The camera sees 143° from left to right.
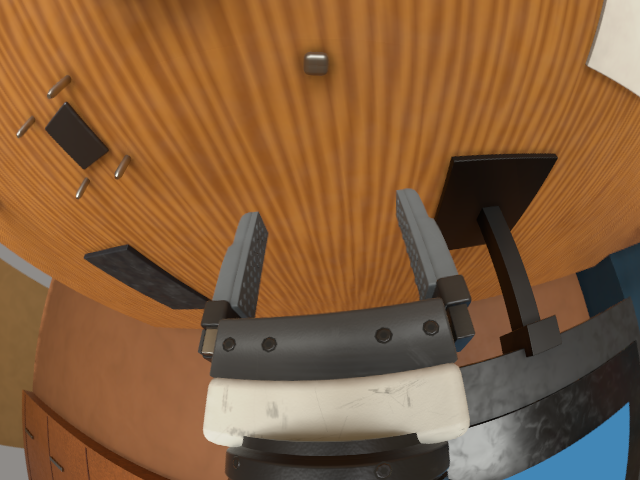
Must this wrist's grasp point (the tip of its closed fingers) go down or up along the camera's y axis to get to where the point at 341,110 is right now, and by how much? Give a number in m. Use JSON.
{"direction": "up", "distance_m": 0.169}

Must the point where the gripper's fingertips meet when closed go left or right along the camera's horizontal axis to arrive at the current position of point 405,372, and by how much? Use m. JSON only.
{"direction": "right", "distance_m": 0.017}

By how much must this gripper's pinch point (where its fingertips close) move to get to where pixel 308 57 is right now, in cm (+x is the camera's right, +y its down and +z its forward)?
(-1.7, -19.6, 11.4)

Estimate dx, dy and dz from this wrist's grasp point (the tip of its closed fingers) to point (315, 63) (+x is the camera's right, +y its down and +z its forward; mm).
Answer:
(-9, -191, 119)

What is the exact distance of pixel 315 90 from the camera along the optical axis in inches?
11.86

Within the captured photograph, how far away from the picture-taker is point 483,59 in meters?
0.240

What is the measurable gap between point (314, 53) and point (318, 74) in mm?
27

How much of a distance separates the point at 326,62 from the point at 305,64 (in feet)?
0.081

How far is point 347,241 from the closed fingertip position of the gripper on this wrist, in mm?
518

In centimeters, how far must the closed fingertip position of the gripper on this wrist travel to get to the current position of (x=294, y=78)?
25.0

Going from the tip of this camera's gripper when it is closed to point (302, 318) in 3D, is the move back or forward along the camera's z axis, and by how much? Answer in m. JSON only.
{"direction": "back", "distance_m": 0.059}

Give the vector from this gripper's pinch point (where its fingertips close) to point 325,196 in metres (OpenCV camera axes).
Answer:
(0.006, -0.070, 0.363)

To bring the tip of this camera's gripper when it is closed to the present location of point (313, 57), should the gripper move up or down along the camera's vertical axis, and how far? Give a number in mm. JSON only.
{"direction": "up", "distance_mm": 196}

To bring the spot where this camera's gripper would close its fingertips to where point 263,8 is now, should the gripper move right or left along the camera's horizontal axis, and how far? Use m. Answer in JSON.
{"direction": "left", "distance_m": 0.067}

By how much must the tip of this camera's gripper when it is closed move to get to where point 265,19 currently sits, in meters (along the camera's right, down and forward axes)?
(-0.066, -0.236, 0.081)

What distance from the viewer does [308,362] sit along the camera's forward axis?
6.1 centimetres

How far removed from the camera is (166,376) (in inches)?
63.29

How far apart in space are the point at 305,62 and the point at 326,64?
0.081 feet

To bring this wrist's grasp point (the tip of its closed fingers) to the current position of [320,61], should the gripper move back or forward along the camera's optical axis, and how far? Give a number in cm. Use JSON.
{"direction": "forward", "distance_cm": 11.7}

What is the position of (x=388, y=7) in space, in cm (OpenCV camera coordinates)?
(7.8, -26.5, 20.0)
